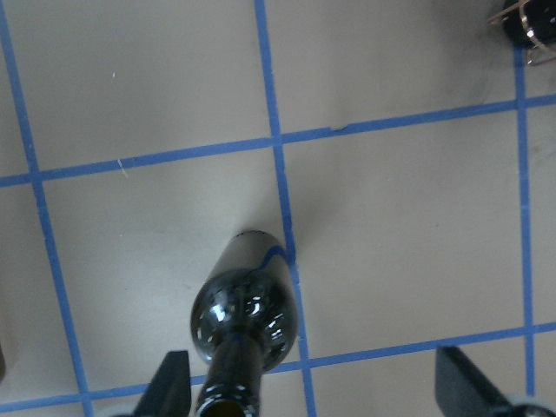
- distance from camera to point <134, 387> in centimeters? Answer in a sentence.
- It's roughly 43.6cm from the lens.
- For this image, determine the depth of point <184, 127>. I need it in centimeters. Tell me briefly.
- 39.5cm, roughly.
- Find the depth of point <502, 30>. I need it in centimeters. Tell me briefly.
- Roughly 38.8cm.
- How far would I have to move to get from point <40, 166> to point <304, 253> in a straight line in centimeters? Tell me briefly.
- Estimated: 27.7cm.
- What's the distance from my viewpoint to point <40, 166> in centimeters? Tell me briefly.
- Maybe 39.8cm.
